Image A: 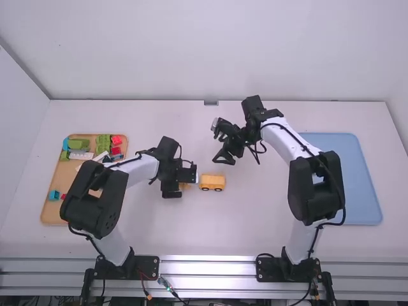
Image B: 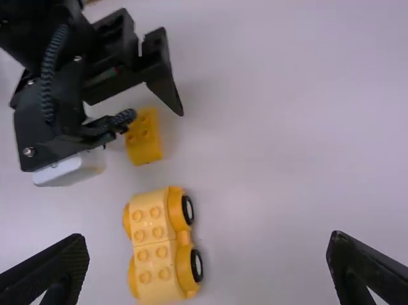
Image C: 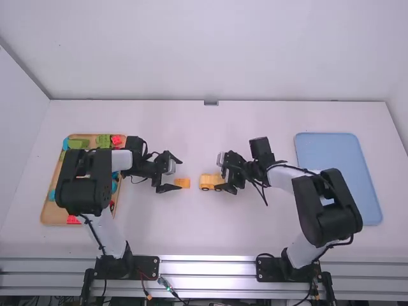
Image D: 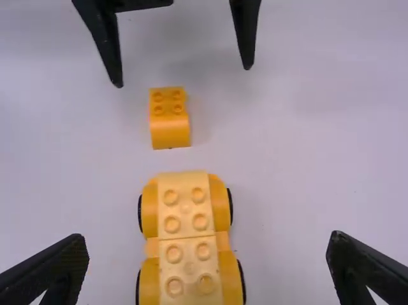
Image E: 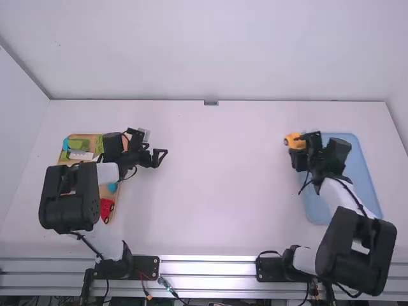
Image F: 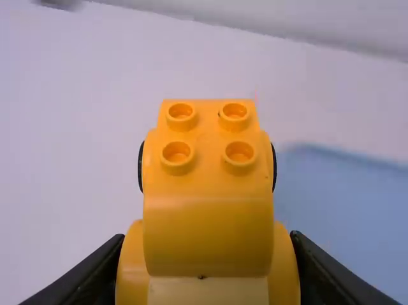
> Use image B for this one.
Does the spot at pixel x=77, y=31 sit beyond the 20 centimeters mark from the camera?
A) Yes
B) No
B)
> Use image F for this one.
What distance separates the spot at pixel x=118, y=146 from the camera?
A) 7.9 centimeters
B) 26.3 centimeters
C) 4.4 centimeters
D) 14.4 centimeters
B)
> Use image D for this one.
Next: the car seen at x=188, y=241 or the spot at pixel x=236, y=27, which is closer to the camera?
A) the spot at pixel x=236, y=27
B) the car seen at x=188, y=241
B)
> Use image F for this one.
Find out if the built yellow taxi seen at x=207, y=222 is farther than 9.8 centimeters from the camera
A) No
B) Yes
A)
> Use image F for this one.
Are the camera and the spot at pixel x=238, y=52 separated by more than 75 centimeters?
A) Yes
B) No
B)
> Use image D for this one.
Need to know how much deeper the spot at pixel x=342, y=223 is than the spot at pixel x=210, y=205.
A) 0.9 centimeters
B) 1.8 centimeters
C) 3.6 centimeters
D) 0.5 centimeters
C)
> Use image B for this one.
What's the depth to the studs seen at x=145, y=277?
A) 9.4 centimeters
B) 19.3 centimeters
B)
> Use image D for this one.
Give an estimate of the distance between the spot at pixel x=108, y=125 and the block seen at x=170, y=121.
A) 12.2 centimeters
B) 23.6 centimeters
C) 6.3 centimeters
C)
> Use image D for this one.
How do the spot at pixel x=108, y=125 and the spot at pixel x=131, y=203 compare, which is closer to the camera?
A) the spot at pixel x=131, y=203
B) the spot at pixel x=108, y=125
A)
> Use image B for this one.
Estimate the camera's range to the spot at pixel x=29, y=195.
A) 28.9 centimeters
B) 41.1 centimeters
A)
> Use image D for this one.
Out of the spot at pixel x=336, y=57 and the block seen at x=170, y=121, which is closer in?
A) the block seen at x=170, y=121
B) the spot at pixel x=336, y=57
A)
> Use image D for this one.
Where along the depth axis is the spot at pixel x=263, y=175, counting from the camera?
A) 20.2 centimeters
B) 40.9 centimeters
A)
